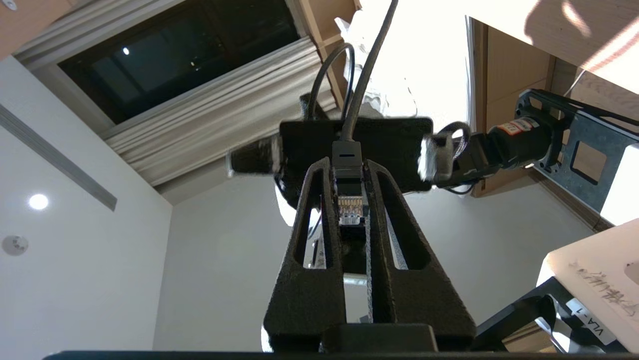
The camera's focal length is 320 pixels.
Seen from the camera, the spot at pixel (29, 320) lies at a depth of 4.8 feet.
The estimated distance from the spot at pixel (464, 224) to the spot at pixel (35, 243) is 7.6 feet.
The estimated depth of the spot at pixel (464, 224) from the camera is 6.2 feet.
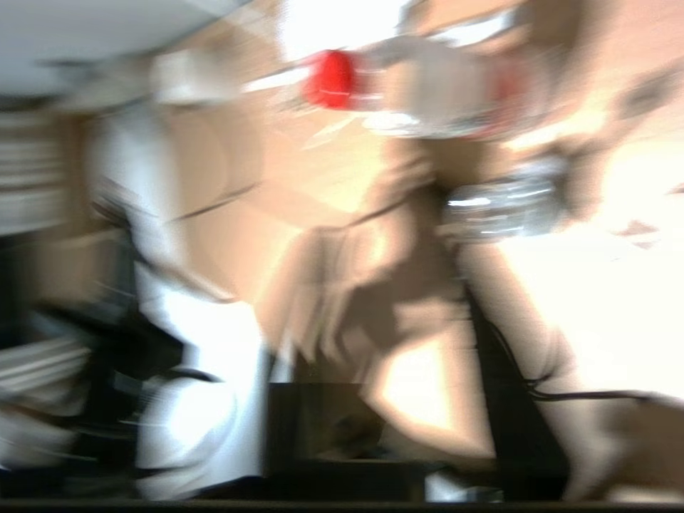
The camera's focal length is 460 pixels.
Seen from the camera, the spot at pixel (399, 54) lies at a depth of 0.9 feet.
The estimated distance from the spot at pixel (380, 87) to the spot at pixel (44, 165) is 3.6 feet.
The estimated depth of the spot at pixel (380, 87) from the camera is 0.9 feet.
